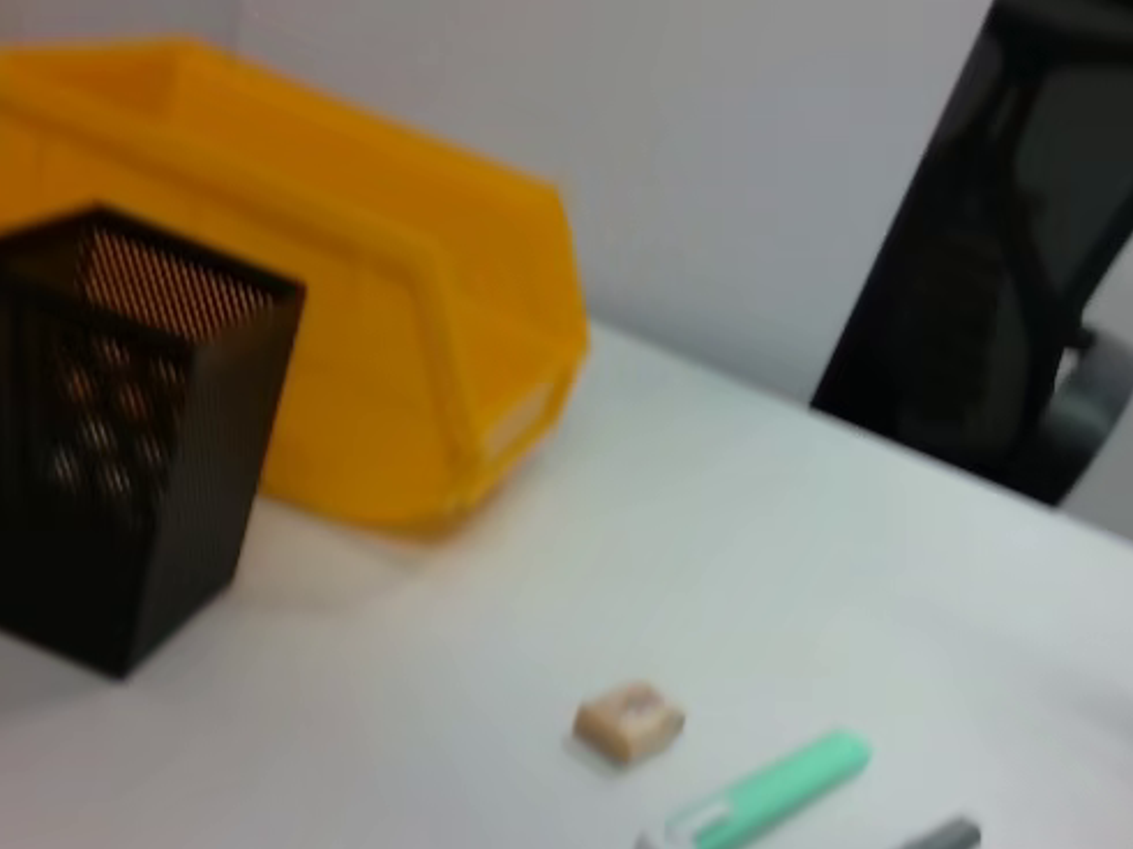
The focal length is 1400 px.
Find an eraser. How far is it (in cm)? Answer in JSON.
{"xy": [628, 723], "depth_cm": 43.7}
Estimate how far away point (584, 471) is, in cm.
62.9
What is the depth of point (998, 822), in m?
0.475
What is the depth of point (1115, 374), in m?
1.344
